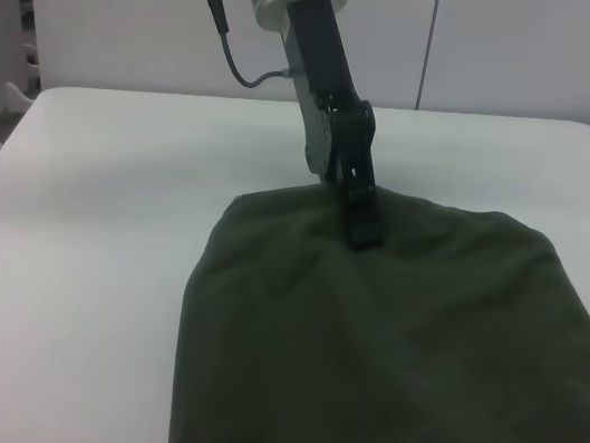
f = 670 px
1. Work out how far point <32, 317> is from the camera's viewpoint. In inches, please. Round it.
It's 15 inches away.
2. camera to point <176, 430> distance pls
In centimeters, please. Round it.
Looks like 29 centimeters.
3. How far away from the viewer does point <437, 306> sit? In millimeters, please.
Roughly 398 millimeters from the viewpoint.
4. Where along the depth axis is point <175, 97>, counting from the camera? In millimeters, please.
The camera is 740 millimeters from point <175, 97>.
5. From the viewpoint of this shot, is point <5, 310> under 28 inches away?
yes
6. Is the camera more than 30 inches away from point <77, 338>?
no
